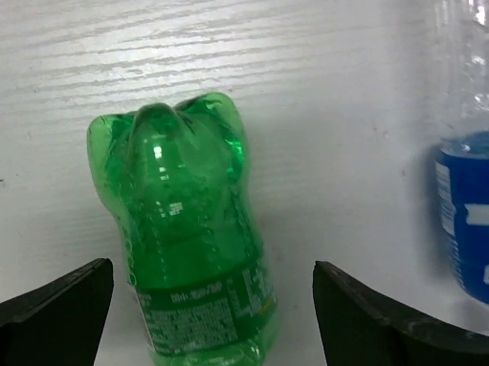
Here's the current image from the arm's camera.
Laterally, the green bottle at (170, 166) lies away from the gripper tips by 1.3 cm left.
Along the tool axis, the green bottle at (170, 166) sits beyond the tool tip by 1.5 cm.
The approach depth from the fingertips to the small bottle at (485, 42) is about 9.9 cm.
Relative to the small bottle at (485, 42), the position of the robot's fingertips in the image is lower.
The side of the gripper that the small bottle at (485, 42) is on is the right.
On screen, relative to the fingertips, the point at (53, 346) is lower.
